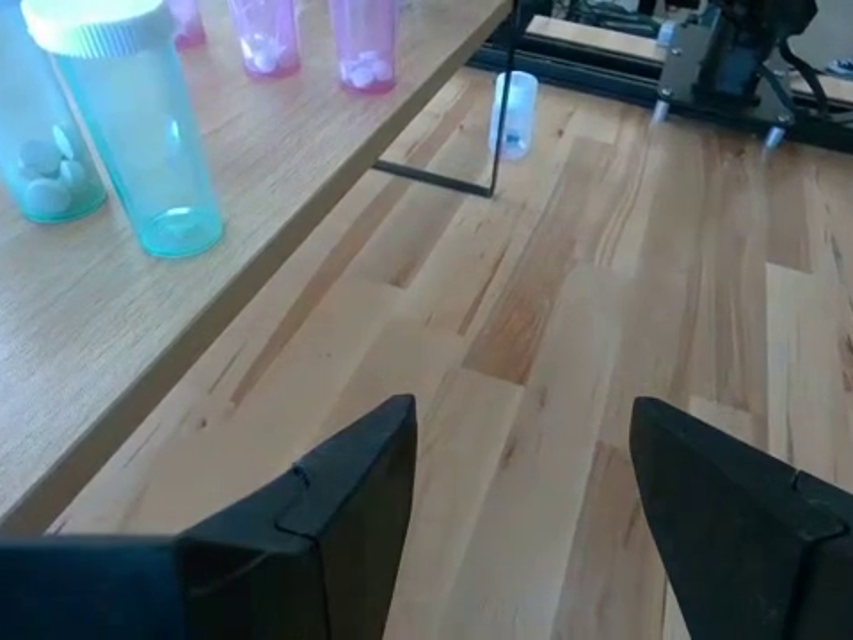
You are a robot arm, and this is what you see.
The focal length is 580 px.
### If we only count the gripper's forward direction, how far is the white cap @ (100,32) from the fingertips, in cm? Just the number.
3.1

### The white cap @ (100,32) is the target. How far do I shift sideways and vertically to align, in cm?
8.7 left, 7.1 up

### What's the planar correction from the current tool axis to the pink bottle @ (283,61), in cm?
9.1 left, 7.6 up

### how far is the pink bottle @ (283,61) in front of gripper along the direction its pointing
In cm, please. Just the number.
15.7

